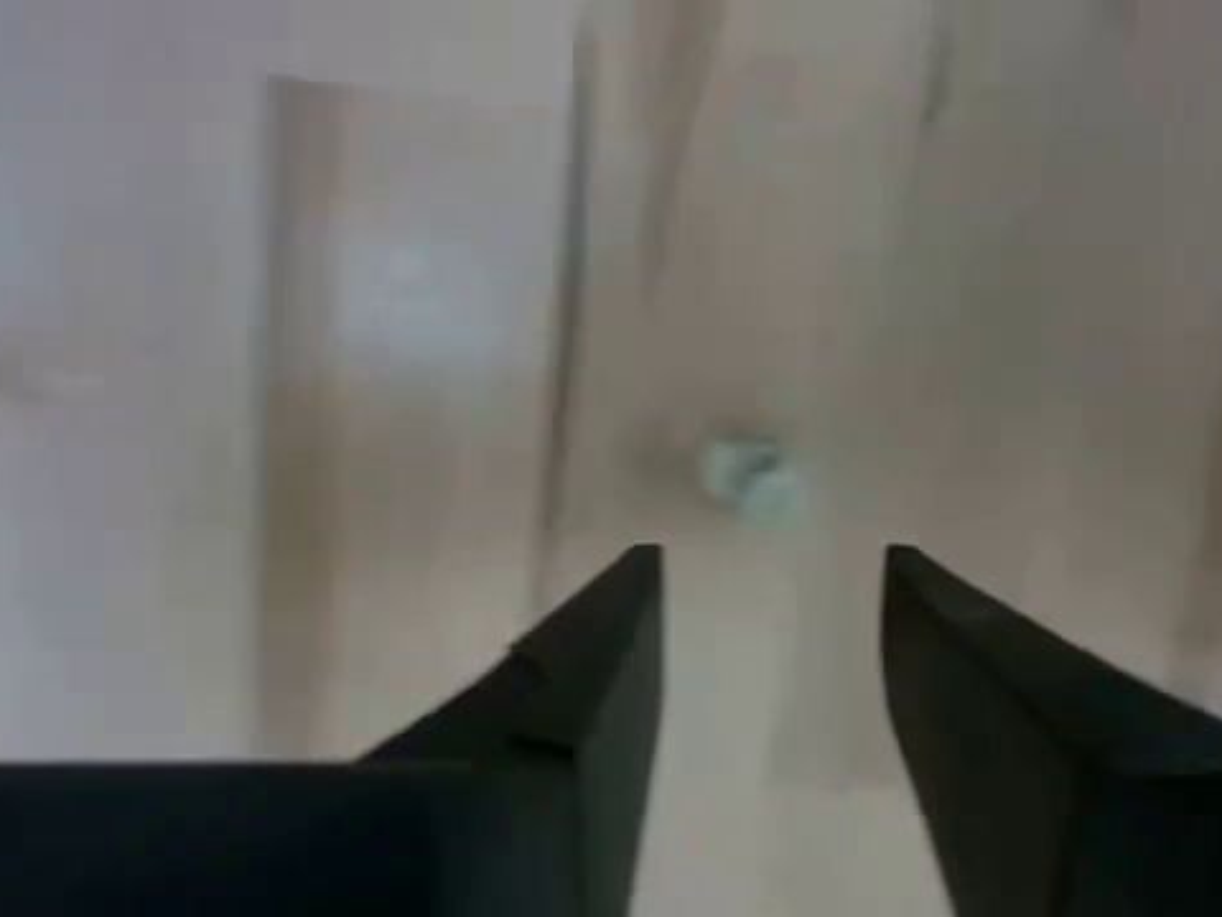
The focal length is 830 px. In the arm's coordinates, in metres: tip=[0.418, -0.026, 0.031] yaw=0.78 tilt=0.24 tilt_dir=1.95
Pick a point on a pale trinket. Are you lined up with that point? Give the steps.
Pale trinket: at (744, 477)
Where the gripper would land: (753, 537)
Error right in the picture ≈ -0.002 m
Error up in the picture ≈ 0.011 m
Picture right, in the arm's axes = (cos(yaw), sin(yaw)) = (cos(0.78), sin(0.78)) = (0.711, 0.703)
Picture up, in the arm's axes = (-sin(yaw), cos(yaw)) = (-0.703, 0.711)
Move = error right × picture right + error up × picture up = -0.002 × (0.711, 0.703) + 0.011 × (-0.703, 0.711) = (-0.009, 0.006) m
Target = tip + move = (0.418, -0.026) + (-0.009, 0.006) = (0.409, -0.020) m
Length of the move = √((-0.009)² + 0.006²) = 0.011 m
Lined up (within 0.02 m)? 0.011 < 0.02, so yes
